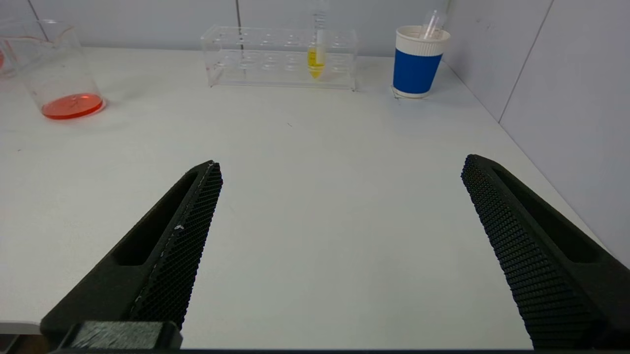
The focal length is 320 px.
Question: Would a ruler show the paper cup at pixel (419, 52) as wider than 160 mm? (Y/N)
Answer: N

